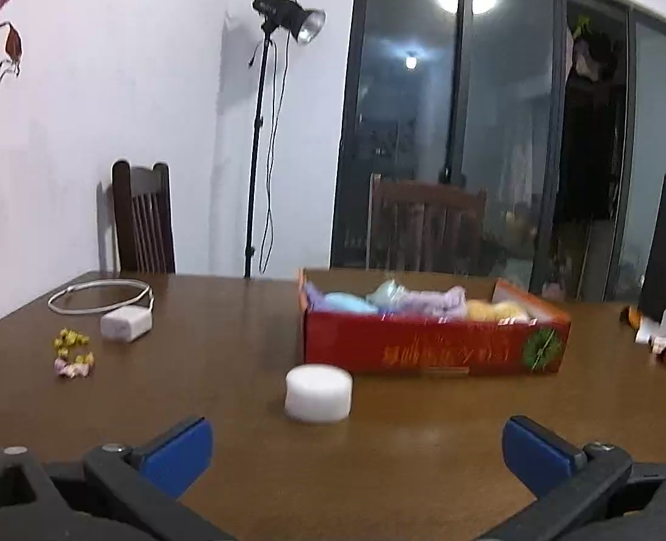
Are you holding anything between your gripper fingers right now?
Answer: No, there is nothing between my gripper fingers.
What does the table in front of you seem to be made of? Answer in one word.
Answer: Wood
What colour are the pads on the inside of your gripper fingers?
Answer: The pads on my gripper fingers are blue.
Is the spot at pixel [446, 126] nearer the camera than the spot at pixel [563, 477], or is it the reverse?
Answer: The spot at pixel [563, 477]
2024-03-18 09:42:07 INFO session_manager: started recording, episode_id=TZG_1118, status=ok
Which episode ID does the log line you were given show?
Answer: The episode ID in the log line is TZG_1118.
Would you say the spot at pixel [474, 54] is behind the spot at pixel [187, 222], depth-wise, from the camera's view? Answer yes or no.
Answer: Yes
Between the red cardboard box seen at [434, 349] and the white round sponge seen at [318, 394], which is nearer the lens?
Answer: The white round sponge
